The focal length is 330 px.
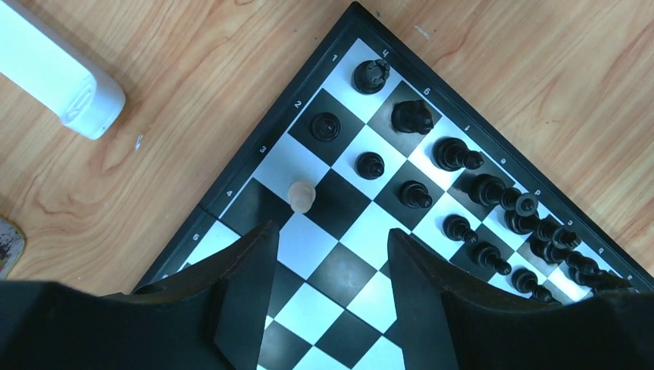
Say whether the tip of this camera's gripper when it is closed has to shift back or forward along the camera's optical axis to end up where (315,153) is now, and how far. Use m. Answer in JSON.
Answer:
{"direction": "forward", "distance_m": 0.040}

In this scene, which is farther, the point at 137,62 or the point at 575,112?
the point at 575,112

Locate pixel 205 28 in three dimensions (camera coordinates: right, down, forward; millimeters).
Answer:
(-72, -91, 187)

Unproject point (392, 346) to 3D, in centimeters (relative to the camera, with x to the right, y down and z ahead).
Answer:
(3.9, 10.4, 21.7)

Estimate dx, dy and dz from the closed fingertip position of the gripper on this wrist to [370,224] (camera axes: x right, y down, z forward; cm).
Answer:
(2.3, 0.3, 5.0)

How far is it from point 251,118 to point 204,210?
0.198ft

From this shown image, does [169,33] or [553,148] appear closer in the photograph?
[169,33]

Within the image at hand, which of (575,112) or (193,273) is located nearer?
(193,273)

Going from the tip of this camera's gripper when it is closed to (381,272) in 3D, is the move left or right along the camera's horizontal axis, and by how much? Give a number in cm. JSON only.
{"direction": "right", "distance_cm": 3.1}

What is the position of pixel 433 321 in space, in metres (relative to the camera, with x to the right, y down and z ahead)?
(0.024, 0.031, 0.078)

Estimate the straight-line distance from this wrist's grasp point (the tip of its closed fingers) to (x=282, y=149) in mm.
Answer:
62

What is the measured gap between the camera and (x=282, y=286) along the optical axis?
0.203m

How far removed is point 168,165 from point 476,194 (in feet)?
0.606

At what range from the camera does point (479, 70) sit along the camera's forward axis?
20.4 centimetres

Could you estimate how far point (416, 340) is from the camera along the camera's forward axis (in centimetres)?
9.3

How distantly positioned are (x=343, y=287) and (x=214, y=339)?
0.141 metres

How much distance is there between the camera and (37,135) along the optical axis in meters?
0.190

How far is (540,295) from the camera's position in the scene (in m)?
0.212

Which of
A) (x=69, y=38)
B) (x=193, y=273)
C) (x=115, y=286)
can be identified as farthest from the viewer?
(x=115, y=286)

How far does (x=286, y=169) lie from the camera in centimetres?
18.9

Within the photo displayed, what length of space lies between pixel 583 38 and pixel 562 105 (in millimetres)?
42

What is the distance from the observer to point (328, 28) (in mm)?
192

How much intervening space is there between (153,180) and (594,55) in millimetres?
286

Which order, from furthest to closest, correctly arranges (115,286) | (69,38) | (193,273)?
(115,286) → (69,38) → (193,273)

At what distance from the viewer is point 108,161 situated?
0.644 ft

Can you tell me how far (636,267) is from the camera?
0.731ft

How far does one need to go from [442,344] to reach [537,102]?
0.198m
